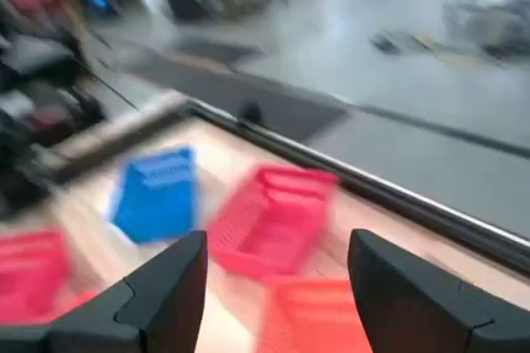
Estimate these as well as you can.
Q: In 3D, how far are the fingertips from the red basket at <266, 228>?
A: 43.4 cm.
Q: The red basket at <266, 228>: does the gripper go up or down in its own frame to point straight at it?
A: Down.
